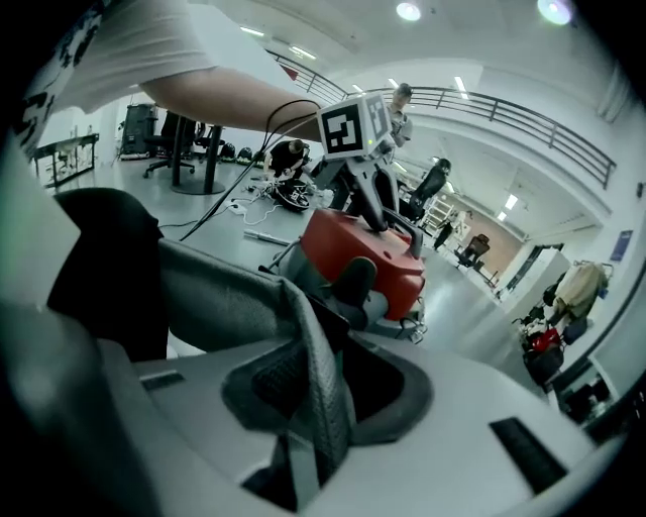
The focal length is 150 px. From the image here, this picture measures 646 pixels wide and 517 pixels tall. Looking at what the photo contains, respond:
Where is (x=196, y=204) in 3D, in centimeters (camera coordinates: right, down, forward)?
(-102.5, -40.3, 93.1)

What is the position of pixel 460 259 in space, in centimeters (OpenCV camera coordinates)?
(322.9, 6.7, 302.1)

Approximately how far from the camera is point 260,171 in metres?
2.980

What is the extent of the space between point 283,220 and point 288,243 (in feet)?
1.267

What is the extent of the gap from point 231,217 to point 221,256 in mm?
455

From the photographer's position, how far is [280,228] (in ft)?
3.590

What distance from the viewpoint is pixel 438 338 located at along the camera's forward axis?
28.07 inches

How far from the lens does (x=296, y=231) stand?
1.139 metres

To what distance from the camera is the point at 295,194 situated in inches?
59.00

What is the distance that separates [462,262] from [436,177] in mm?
2689

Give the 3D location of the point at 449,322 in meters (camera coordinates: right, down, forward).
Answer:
(0.892, 0.488, 0.891)

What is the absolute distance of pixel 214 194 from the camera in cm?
119.3

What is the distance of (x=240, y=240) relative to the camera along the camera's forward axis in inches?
31.78

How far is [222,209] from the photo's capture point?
1.012 meters

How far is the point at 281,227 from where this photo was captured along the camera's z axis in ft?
3.628
